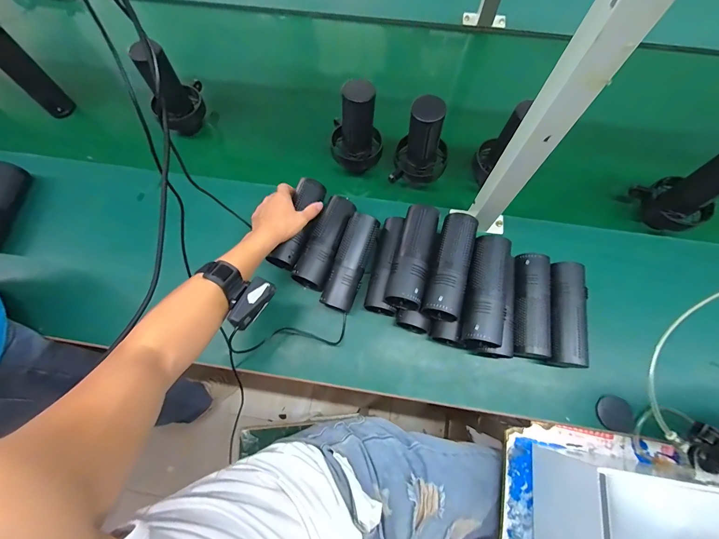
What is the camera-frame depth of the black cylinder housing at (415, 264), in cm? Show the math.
Opposite edges: (428, 205), (400, 308)
Physical span across the line of sight ≈ 16.7 cm
Apparent span = sqrt((428 - 400)^2 + (308 - 205)^2) = 107 px
Focal length ≈ 320 px
Distance from the camera = focal length * physical span / apparent span = 320 * 16.7 / 107 = 49.9 cm
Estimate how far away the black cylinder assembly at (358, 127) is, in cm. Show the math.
Opposite edges: (356, 78), (356, 174)
Physical span across the line of sight ≈ 16.9 cm
Apparent span = 174 - 78 = 96 px
Distance from the camera = focal length * physical span / apparent span = 320 * 16.9 / 96 = 56.3 cm
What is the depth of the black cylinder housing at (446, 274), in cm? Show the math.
Opposite edges: (465, 214), (438, 319)
Physical span across the line of sight ≈ 17.1 cm
Apparent span = sqrt((465 - 438)^2 + (319 - 214)^2) = 108 px
Distance from the camera = focal length * physical span / apparent span = 320 * 17.1 / 108 = 50.7 cm
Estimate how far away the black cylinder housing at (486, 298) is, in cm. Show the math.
Opposite edges: (493, 234), (479, 346)
Physical span across the line of sight ≈ 17.2 cm
Apparent span = sqrt((493 - 479)^2 + (346 - 234)^2) = 113 px
Distance from the camera = focal length * physical span / apparent span = 320 * 17.2 / 113 = 48.7 cm
